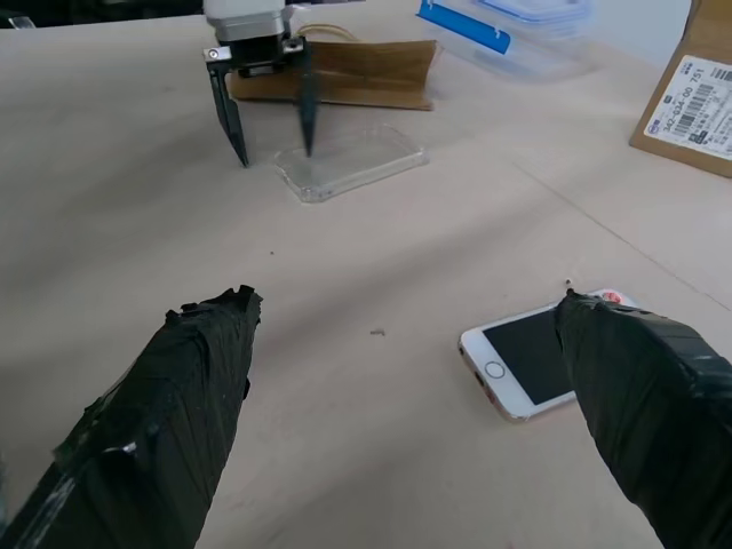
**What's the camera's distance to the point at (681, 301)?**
Roughly 27.6 centimeters

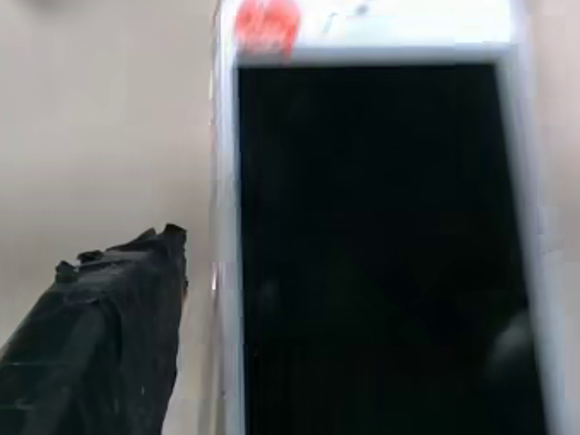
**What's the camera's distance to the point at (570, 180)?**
Roughly 12.5 centimeters

